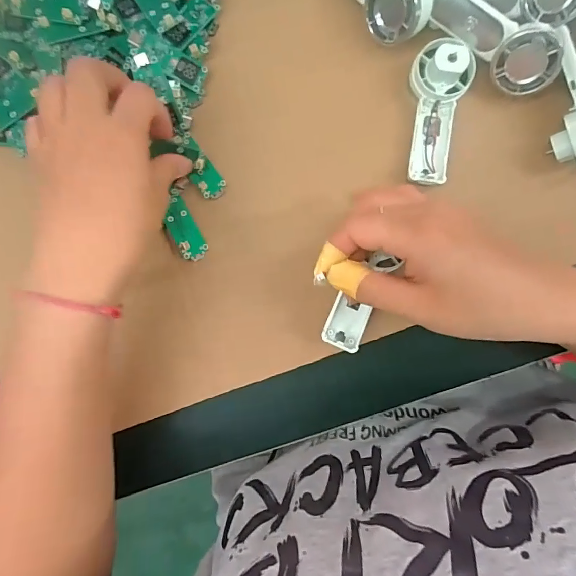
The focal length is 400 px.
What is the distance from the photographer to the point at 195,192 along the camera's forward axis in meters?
0.279

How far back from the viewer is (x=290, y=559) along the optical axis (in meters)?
0.197

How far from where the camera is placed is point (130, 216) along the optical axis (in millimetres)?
210

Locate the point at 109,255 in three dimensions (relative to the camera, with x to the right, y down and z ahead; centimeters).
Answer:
(-9.0, -1.7, 19.9)

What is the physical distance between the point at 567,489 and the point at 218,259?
0.232 meters

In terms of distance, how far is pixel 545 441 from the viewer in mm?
217

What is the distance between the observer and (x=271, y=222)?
0.290 meters

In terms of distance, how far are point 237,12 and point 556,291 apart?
0.273 m

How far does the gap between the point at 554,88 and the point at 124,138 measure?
28.1 centimetres

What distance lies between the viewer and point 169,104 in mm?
266

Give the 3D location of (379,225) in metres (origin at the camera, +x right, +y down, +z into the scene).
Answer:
(0.047, -0.033, 0.205)

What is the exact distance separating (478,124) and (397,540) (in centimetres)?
25.7

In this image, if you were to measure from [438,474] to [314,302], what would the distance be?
0.132m

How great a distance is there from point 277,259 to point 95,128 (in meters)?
0.144

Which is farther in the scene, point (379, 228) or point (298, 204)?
point (298, 204)

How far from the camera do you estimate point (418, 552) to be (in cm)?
18.1

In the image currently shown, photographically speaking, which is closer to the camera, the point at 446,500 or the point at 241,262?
the point at 446,500

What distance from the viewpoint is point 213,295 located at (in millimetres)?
291

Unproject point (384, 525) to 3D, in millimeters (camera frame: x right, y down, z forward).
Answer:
(47, 114, 200)

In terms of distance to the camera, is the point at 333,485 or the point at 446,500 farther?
the point at 333,485

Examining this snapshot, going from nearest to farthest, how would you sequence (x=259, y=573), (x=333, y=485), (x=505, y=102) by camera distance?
(x=259, y=573), (x=333, y=485), (x=505, y=102)

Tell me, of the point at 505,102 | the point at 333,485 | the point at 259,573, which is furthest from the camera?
the point at 505,102

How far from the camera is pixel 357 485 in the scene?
239 mm
